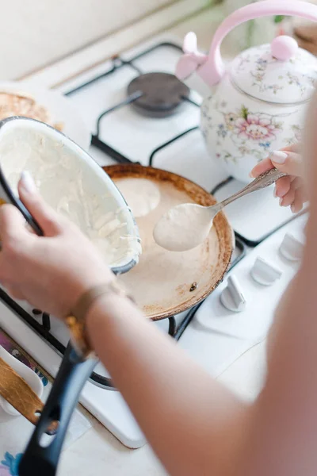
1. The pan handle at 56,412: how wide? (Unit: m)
0.026 meters
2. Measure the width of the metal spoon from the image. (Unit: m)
0.041 meters
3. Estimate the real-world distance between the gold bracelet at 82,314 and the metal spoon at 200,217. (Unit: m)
0.304 meters
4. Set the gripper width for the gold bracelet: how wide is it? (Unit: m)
0.053 meters
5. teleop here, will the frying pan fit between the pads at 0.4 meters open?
yes
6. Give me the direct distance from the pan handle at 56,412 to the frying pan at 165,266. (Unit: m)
0.278 meters
